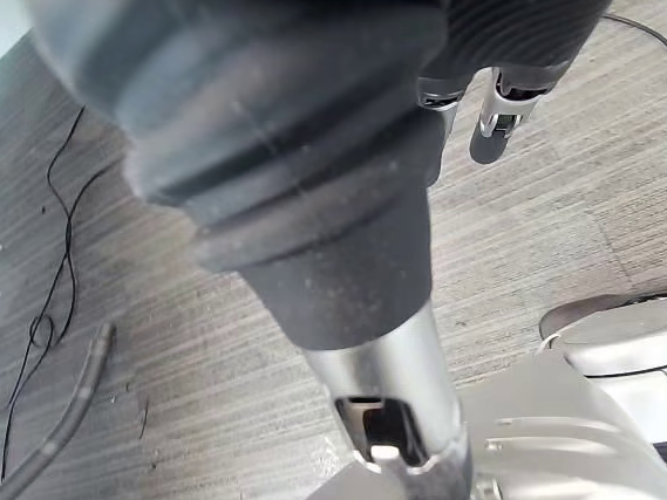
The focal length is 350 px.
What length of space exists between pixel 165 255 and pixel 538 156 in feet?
2.472

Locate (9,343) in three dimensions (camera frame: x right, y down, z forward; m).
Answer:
(-0.911, 0.264, 0.934)

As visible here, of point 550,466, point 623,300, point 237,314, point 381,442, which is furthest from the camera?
point 237,314

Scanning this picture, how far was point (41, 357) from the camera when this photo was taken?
0.881 meters

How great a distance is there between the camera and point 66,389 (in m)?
0.833

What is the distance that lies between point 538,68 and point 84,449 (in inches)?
42.26

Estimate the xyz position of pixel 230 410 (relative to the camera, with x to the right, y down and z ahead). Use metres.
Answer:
(-0.204, 0.320, 0.678)

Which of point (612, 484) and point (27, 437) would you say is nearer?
point (612, 484)

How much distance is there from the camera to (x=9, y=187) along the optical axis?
3.421ft

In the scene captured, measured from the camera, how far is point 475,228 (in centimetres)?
58.6

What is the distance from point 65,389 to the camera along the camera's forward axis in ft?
2.739

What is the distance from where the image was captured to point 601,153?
0.551 m

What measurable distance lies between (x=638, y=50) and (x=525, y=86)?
0.656m

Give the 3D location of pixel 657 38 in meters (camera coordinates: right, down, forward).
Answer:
(0.484, -0.317, 0.551)

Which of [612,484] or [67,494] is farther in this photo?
[67,494]

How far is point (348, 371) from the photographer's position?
0.053 meters

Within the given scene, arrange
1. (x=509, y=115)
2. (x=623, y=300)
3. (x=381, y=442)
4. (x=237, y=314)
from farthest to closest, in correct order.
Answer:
(x=237, y=314) > (x=623, y=300) > (x=509, y=115) > (x=381, y=442)

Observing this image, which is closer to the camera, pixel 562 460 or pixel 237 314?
pixel 562 460

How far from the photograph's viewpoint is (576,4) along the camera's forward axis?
0.225ft

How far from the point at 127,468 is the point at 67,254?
22.14 inches

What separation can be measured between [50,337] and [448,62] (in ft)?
3.745

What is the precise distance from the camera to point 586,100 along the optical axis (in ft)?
1.867

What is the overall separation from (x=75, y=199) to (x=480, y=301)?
3.346ft
